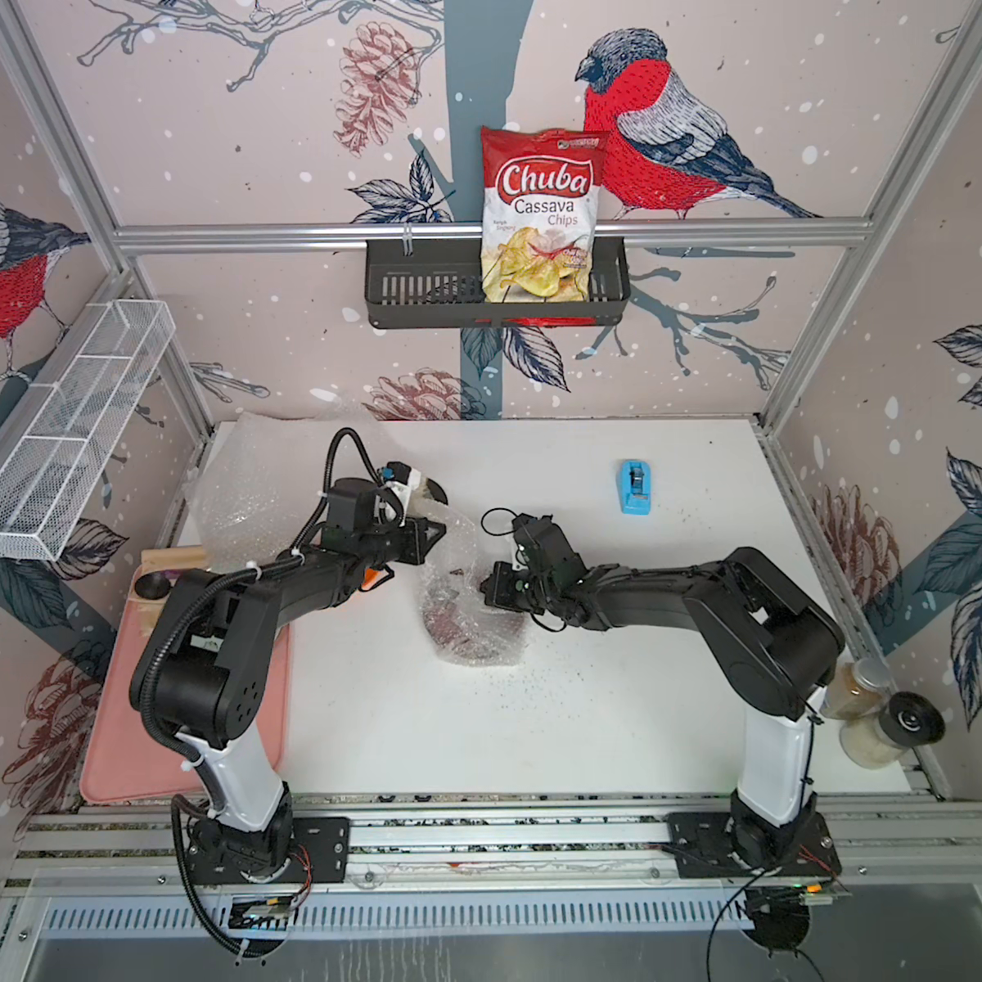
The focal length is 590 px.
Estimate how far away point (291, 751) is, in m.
0.83
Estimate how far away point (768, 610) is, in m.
0.57
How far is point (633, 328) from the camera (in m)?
1.11
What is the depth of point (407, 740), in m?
0.84
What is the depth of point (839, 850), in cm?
74.3
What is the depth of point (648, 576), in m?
0.65
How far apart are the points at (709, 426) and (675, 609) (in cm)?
74.0
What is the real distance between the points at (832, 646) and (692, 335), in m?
0.74
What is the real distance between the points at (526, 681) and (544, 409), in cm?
57.4
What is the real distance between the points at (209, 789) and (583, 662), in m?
0.55
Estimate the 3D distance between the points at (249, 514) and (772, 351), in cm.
102.1
